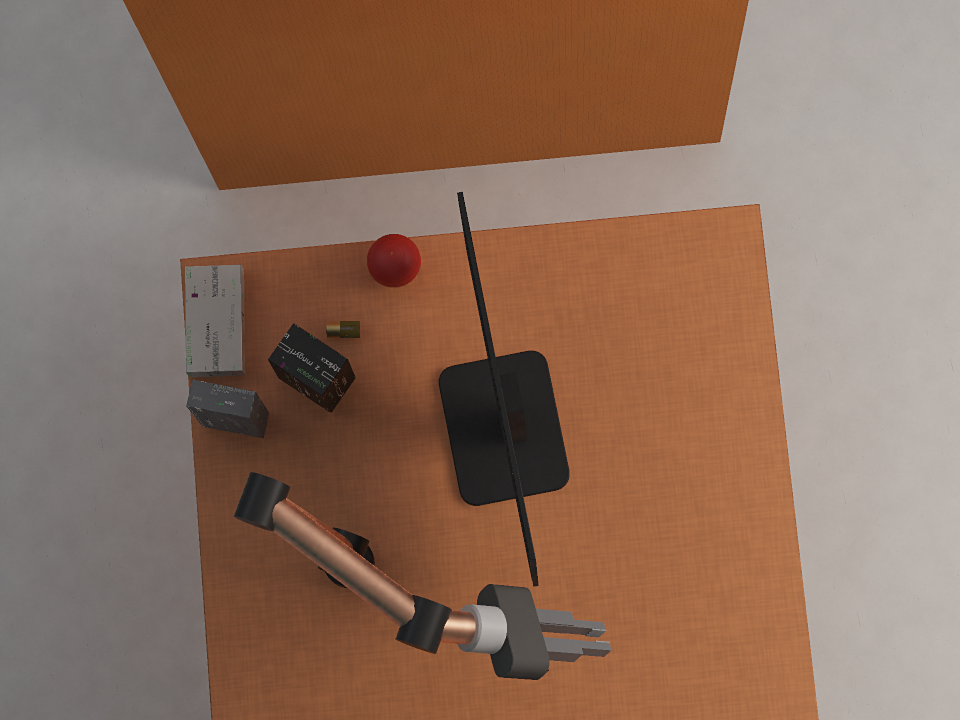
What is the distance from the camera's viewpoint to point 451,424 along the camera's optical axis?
12.951 feet

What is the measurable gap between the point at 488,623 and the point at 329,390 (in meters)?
0.517

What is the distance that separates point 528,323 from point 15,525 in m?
1.180

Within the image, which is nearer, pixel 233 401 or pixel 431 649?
pixel 431 649

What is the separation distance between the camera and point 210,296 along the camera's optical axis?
397.0 centimetres

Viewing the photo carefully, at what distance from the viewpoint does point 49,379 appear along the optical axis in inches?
185.09

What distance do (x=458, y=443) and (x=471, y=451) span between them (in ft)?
0.077

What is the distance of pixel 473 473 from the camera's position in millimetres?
3931

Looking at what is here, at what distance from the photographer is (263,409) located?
3905mm

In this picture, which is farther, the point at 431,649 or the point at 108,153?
the point at 108,153

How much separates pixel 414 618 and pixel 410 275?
2.228 ft

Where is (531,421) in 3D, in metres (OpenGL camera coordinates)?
(0.078, -0.094, -3.944)

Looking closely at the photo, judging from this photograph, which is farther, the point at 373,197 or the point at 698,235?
the point at 373,197

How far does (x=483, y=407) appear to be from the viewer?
3.951 m

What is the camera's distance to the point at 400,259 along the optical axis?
154.91 inches

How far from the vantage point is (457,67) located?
417.7 centimetres

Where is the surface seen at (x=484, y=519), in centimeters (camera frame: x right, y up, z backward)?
(0.7, -24.2, -392.7)

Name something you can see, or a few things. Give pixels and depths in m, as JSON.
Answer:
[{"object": "box", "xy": [312, 368], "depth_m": 3.832}, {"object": "monitor", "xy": [484, 427], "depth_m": 3.945}]
